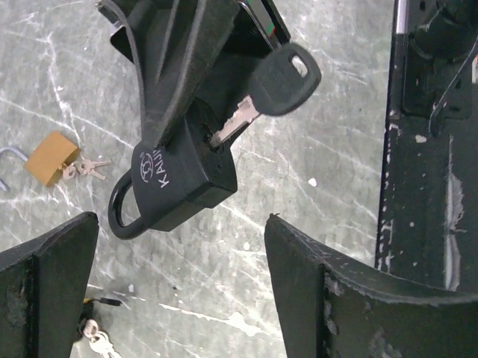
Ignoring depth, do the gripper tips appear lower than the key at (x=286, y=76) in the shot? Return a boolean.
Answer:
True.
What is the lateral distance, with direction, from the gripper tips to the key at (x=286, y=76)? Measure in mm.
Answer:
My estimate is 41 mm right.
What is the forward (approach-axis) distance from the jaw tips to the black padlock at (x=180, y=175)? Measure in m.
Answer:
The black padlock at (x=180, y=175): 0.011 m.
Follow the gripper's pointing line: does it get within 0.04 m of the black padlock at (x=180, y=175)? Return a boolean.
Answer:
True
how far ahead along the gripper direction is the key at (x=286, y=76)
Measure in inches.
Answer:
Estimated 1.1 in.
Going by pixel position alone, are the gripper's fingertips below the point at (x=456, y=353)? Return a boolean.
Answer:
False.
